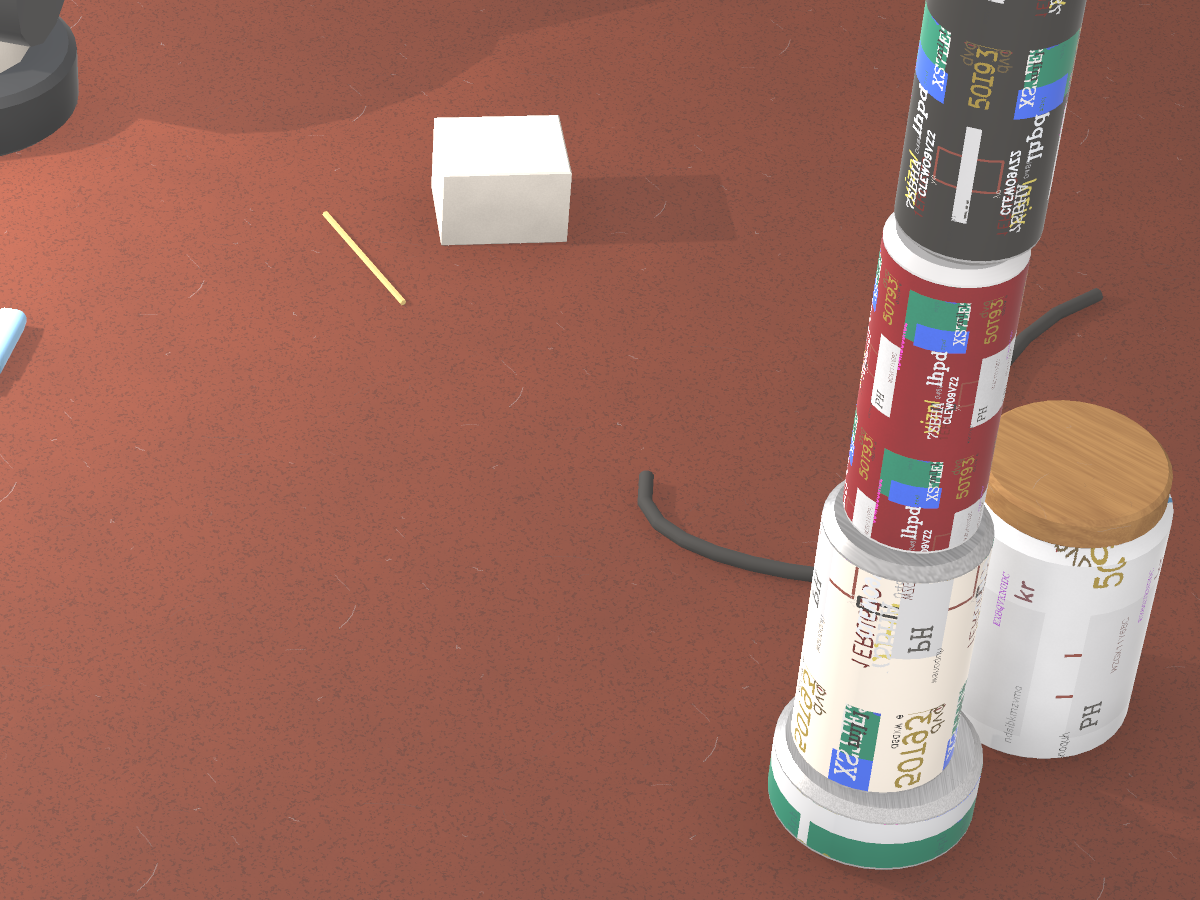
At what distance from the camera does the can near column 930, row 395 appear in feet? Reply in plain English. Close to 3.9ft.
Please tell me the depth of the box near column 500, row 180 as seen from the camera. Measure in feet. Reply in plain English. About 5.3ft.
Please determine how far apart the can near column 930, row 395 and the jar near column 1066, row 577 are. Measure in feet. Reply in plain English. roughly 0.5ft
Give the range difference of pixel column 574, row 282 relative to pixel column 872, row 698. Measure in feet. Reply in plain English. It's 1.1ft farther away.
